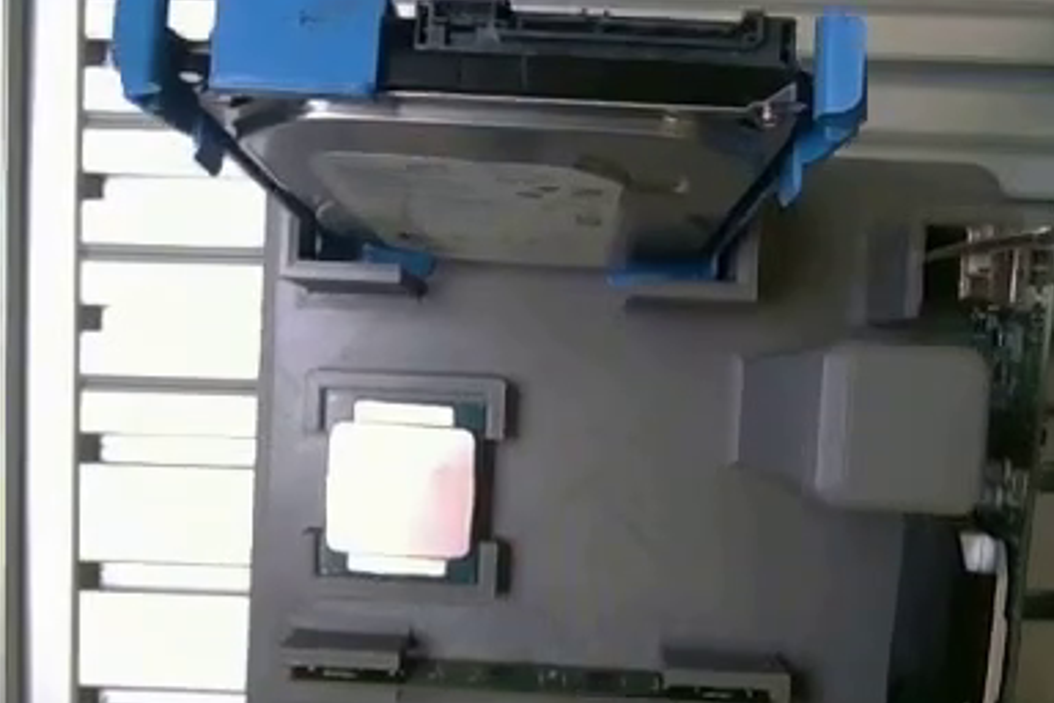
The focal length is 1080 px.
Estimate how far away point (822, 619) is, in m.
0.322
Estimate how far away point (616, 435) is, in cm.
32.1
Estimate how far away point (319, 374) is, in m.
0.312
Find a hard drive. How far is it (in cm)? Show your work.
Pixel: (467, 130)
Opposite edges: (135, 102), (844, 145)
Apparent size = √((844 - 135)² + (145 - 102)²) = 710 px
Actual size ≈ 11.6 cm
Distance = focal length × actual size / apparent size = 1080 × 11.6 / 710 = 17.6 cm
